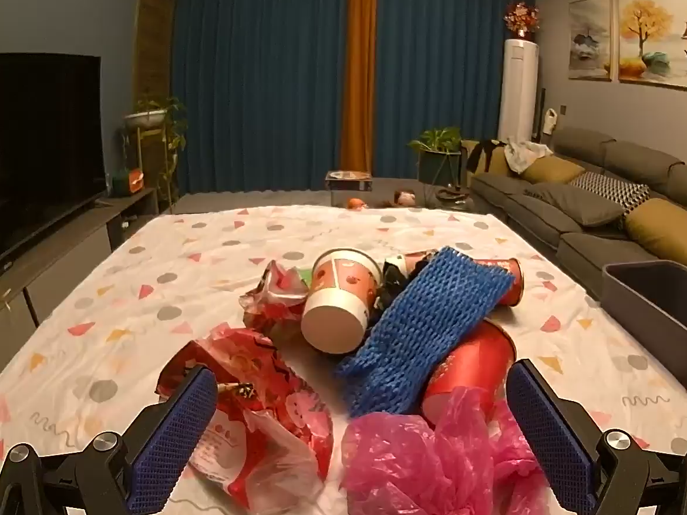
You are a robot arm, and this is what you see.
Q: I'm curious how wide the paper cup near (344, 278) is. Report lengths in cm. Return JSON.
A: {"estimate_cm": 5.4}
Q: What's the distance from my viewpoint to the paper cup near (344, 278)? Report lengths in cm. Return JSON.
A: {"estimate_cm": 31.4}
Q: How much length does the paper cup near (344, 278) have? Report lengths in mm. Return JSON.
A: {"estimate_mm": 100}
